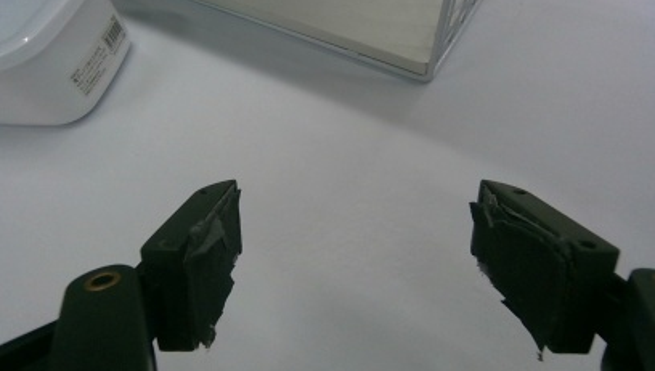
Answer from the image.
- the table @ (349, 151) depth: 22 centimetres
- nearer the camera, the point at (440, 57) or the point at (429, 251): the point at (429, 251)
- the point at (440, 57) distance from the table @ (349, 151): 9 centimetres
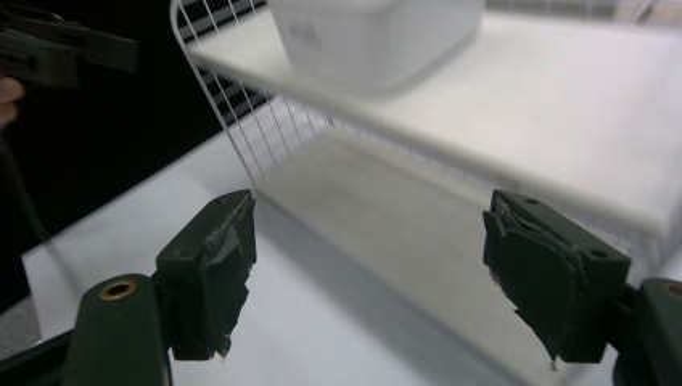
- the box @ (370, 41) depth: 24 centimetres
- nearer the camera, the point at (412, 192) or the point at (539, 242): the point at (539, 242)
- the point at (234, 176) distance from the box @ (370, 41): 35 centimetres
